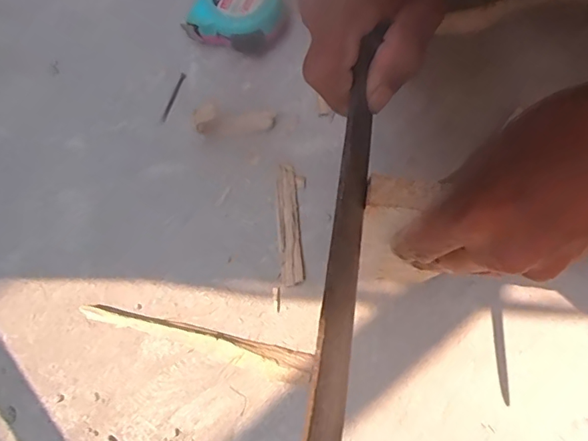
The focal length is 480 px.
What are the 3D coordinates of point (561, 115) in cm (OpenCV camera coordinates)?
(11.6, -4.6, 20.3)

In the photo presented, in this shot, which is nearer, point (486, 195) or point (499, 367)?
point (486, 195)

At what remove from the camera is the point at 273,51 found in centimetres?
47.1

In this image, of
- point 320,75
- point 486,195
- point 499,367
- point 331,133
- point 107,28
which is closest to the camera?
point 486,195

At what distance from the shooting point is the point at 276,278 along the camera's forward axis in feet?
1.388

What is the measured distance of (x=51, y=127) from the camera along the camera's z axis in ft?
1.550

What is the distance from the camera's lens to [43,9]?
1.643 feet

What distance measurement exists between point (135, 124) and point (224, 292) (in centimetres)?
18.3

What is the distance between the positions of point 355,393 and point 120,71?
375mm

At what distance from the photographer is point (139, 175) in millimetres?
455

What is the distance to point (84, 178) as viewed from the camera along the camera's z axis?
459mm

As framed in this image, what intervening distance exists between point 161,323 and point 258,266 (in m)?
0.094

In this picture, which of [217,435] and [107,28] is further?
[107,28]

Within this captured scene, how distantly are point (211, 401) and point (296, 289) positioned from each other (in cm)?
11.8

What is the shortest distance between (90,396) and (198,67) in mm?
314

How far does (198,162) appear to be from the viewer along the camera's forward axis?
0.453m

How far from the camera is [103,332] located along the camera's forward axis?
0.431m

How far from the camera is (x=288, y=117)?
17.74 inches

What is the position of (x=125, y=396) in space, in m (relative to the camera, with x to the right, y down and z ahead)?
(-0.144, 0.151, 0.423)

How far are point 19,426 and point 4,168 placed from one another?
0.232 m

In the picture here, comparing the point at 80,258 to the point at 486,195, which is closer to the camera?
the point at 486,195

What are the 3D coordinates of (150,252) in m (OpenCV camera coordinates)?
(-0.129, 0.029, 0.443)

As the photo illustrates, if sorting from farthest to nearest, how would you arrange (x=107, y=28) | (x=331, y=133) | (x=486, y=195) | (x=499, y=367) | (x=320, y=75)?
(x=107, y=28) > (x=331, y=133) > (x=499, y=367) > (x=320, y=75) > (x=486, y=195)
